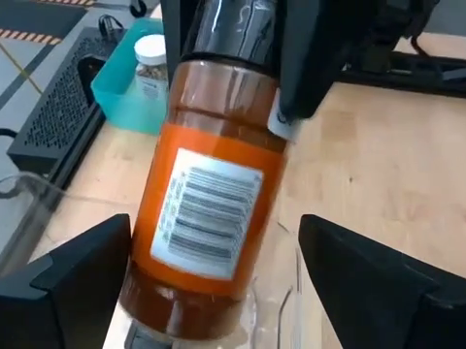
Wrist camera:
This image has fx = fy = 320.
Q: Which direction, right or left, would you tug the lid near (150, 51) to get it farther from the middle of the image?
1) right 2) left
A: 2)
Q: Which direction in the camera image, left or right, would you advise sending the gripper so it ends up farther from the lid?
1) left 2) right
A: 2)
